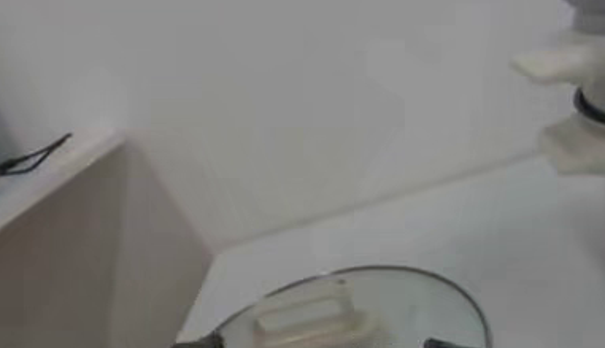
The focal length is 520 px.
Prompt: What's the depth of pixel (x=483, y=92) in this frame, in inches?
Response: 25

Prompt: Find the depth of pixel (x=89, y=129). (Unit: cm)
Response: 70

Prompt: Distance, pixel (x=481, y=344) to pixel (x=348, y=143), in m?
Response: 0.35

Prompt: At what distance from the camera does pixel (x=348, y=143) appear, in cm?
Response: 68

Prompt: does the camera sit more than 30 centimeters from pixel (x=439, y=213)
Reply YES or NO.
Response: YES

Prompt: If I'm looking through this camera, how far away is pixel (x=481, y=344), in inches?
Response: 15

